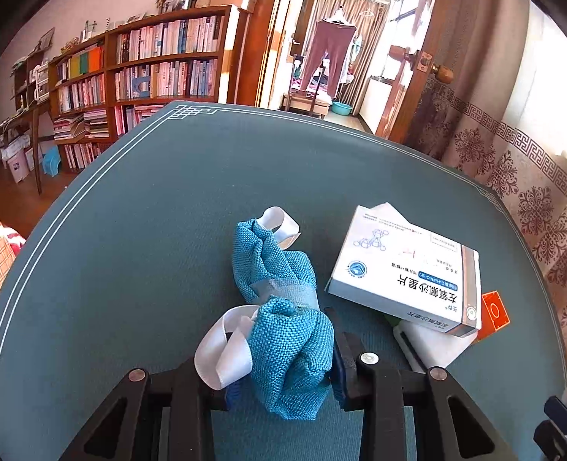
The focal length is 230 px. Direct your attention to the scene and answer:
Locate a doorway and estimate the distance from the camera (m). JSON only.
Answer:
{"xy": [333, 54], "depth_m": 1.896}

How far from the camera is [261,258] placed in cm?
12.1

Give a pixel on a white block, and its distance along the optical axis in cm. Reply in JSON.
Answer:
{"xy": [432, 344], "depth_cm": 10.8}

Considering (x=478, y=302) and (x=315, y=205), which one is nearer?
(x=478, y=302)

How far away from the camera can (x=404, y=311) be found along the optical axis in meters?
0.11

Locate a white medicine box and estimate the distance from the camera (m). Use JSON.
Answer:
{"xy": [405, 271], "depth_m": 0.121}

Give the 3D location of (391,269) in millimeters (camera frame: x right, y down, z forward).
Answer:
(62, 21, 122)

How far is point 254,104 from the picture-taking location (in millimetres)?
1208

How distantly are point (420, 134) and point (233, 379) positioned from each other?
0.97m

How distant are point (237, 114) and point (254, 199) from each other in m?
0.23

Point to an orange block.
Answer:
(494, 313)

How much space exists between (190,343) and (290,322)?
0.08 meters

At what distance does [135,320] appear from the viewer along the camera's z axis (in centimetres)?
11.8

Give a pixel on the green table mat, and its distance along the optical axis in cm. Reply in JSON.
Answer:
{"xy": [154, 233], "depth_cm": 16.7}

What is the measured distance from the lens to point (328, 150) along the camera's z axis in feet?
1.02

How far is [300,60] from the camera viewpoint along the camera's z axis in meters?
2.28

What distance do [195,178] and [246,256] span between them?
136mm

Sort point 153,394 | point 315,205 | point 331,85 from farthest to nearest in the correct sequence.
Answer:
point 331,85 > point 315,205 > point 153,394

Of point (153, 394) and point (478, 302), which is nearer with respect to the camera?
point (153, 394)

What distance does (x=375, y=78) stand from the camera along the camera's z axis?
319.3 centimetres

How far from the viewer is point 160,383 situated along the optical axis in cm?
6.2

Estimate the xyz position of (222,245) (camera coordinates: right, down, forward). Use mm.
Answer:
(-45, 11, 171)

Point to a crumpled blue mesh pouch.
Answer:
[284,313]
